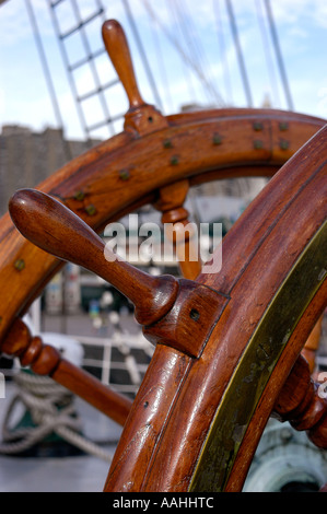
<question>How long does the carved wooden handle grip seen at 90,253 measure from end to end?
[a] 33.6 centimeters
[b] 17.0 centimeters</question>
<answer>[b] 17.0 centimeters</answer>
